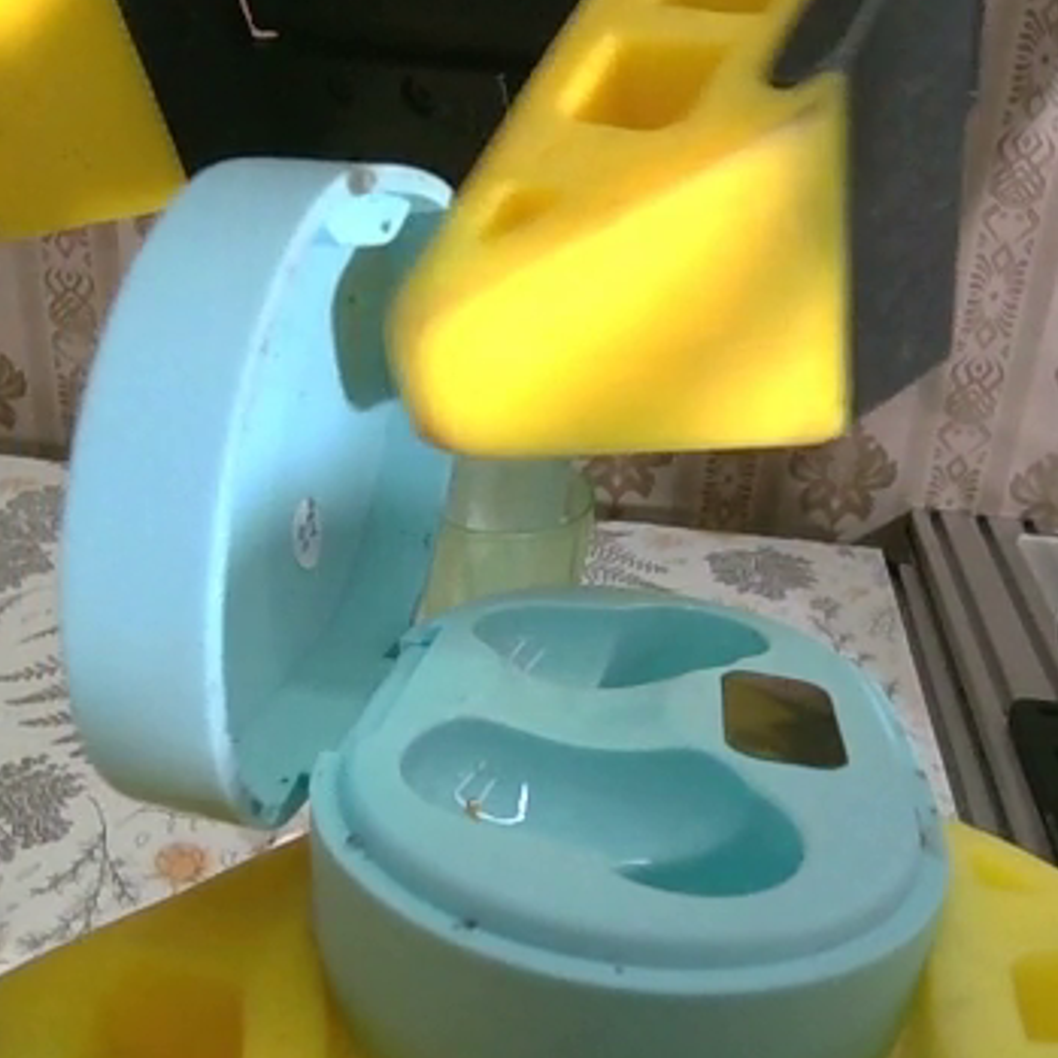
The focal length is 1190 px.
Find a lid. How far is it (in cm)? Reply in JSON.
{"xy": [216, 438], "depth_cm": 6.5}
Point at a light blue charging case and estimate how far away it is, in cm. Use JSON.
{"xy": [532, 959], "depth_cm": 5.7}
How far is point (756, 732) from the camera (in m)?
0.081
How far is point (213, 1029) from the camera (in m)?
0.069
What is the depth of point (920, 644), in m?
0.626
